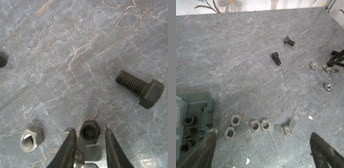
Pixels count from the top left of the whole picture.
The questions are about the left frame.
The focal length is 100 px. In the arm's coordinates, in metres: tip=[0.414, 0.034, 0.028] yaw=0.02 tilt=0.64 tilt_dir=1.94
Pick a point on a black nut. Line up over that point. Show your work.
Black nut: pixel (90, 133)
Going straight down, the gripper lands at: (91, 130)
Gap right in the picture ≈ -0.001 m
Gap up in the picture ≈ -0.003 m
Picture right, in the arm's axes = (cos(yaw), sin(yaw)) = (cos(0.02), sin(0.02)) = (1.000, 0.020)
Picture up, in the arm's axes = (-sin(yaw), cos(yaw)) = (-0.020, 1.000)
Move = gap right × picture right + gap up × picture up = -0.001 × (1.000, 0.020) + (-0.003) × (-0.020, 1.000) = (-0.001, -0.003) m
New position = tip + move = (0.414, 0.034) + (-0.001, -0.003) = (0.413, 0.031) m
Distance to move = √((-0.001)² + (-0.003)²) = 0.003 m
Lined up before the move (within 0.02 m)? 0.003 < 0.02, so yes
